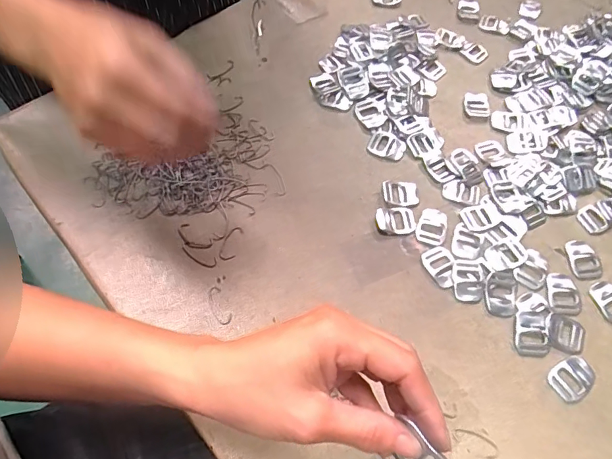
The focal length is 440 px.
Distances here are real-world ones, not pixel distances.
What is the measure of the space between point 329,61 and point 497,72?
0.210 m

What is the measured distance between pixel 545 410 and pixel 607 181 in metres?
0.261

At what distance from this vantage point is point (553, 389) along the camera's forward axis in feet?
1.198

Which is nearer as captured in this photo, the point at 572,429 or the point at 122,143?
the point at 122,143

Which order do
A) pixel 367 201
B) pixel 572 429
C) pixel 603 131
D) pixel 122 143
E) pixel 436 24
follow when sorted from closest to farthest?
pixel 122 143
pixel 572 429
pixel 367 201
pixel 603 131
pixel 436 24

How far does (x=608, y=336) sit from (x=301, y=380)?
32.9cm

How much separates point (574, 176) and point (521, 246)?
11.5 cm

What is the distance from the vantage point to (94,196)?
433mm

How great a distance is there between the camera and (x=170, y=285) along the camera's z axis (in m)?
0.390

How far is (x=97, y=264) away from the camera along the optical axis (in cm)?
40.0

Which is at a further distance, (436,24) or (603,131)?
(436,24)

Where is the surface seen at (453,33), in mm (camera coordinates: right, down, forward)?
(195, -260, 577)

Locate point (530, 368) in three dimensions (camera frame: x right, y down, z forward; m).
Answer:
(0.191, 0.118, 0.371)

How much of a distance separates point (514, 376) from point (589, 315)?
98 millimetres

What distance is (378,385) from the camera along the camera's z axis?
0.249 meters

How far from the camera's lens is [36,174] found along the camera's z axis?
1.471 feet

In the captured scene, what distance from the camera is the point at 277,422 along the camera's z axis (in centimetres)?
20.3

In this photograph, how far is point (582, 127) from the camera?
50.3 centimetres

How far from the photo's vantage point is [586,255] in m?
0.425

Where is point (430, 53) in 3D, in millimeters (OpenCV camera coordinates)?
(158, -224, 555)

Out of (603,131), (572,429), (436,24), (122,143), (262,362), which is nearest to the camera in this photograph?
(262,362)

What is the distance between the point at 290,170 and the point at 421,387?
291 millimetres

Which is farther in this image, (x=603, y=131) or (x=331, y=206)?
(x=603, y=131)
